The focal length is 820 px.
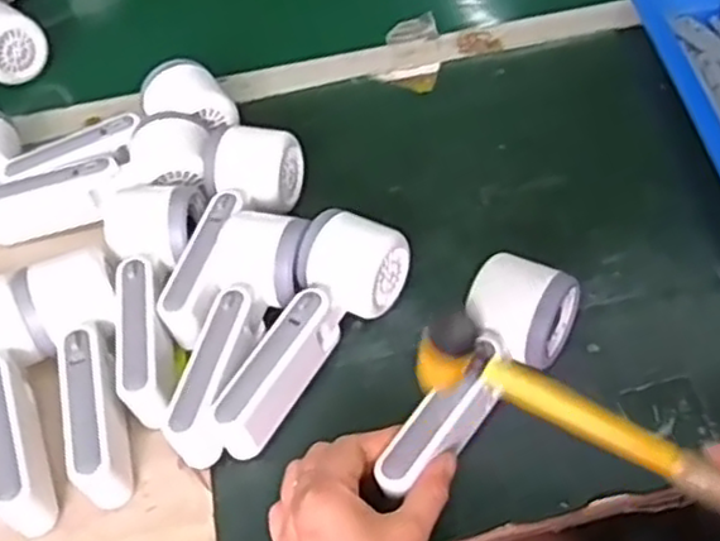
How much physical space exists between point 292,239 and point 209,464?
5.74 inches

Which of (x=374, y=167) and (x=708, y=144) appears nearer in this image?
(x=708, y=144)

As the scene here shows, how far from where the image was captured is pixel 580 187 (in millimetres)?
581

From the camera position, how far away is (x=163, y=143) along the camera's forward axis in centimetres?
61.2

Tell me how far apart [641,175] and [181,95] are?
0.339 meters

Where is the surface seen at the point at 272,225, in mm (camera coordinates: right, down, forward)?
(-55, -28, 534)

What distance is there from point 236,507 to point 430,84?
1.250 feet

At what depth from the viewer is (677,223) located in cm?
54.2

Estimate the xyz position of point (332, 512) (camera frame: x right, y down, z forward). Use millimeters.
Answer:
(-13, 117, 388)

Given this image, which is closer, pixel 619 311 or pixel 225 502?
pixel 225 502

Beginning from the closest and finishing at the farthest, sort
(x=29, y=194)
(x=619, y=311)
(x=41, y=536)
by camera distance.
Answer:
(x=41, y=536) → (x=619, y=311) → (x=29, y=194)

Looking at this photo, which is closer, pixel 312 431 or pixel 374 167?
pixel 312 431

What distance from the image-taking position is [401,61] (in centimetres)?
70.2

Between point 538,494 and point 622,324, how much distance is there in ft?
0.446

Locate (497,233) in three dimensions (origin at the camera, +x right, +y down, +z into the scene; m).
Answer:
(0.096, -0.026, 0.568)

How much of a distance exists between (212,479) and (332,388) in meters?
0.088

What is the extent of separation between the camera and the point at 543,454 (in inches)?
17.17

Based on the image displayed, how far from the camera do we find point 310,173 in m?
0.637

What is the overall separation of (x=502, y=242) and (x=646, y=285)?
102 mm

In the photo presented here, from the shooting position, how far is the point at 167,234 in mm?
554

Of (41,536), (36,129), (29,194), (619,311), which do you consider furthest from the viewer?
(36,129)

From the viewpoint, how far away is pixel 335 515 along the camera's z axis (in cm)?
38.7

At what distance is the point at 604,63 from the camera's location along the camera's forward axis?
0.664 m
